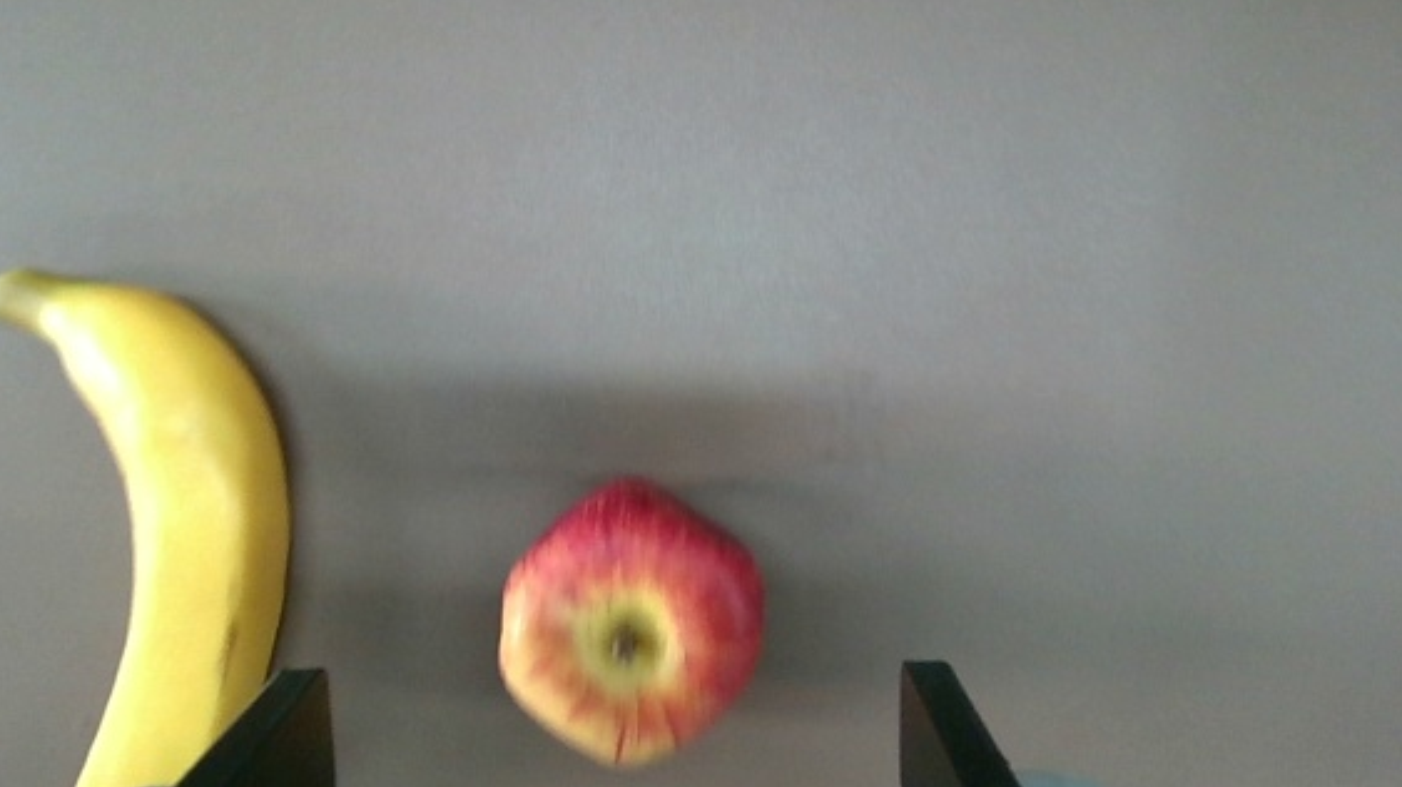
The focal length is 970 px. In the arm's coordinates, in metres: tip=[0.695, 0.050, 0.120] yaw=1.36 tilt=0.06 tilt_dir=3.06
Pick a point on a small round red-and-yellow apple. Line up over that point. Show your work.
Small round red-and-yellow apple: at (631, 618)
Spot straight below the gripper: (648, 546)
Gap right in the image ~ -0.004 m
Gap up in the image ~ -0.018 m
Image right, in the arm's axes = (cos(yaw), sin(yaw)) = (cos(1.36), sin(1.36)) = (0.209, 0.978)
Image up, in the arm's axes = (-sin(yaw), cos(yaw)) = (-0.978, 0.209)
Move = gap right * image right + gap up * image up = -0.004 * (0.209, 0.978) + (-0.018) * (-0.978, 0.209) = (0.017, -0.008) m
Target = tip + move = (0.695, 0.050) + (0.017, -0.008) = (0.712, 0.042) m
Length of the move = sqrt(0.017**2 + (-0.008)**2) = 0.019 m
Lined up before moving (within 0.02 m)? 0.019 < 0.02, so yes
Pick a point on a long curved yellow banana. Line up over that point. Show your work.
Long curved yellow banana: at (173, 539)
Spot straight below the gripper: (648, 546)
Gap right in the image ~ -0.132 m
Gap up in the image ~ 0.002 m
Image right, in the arm's axes = (cos(yaw), sin(yaw)) = (cos(1.36), sin(1.36)) = (0.209, 0.978)
Image up, in the arm's axes = (-sin(yaw), cos(yaw)) = (-0.978, 0.209)
Move = gap right * image right + gap up * image up = -0.132 * (0.209, 0.978) + 0.002 * (-0.978, 0.209) = (-0.030, -0.129) m
Target = tip + move = (0.695, 0.050) + (-0.030, -0.129) = (0.665, -0.079) m
Length of the move = sqrt((-0.030)**2 + (-0.129)**2) = 0.132 m
Lined up before moving (within 0.02 m)? 0.132 >= 0.02, so no
